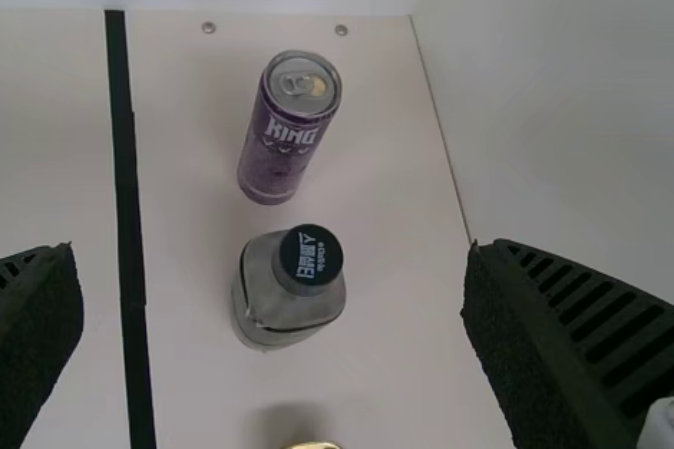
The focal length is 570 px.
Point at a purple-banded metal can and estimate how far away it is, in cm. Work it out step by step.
Position in the image: (298, 99)
Endpoints: (251, 119), (322, 137)
Span in the image = sqrt((322 - 251)**2 + (137 - 119)**2) = 73 px
True span ~ 5.3 cm
Depth = focal length * true span / span in the image = 570 * 5.3 / 73 = 41.4 cm
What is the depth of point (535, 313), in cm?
8.8
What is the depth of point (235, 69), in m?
0.55
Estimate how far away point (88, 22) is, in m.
0.53
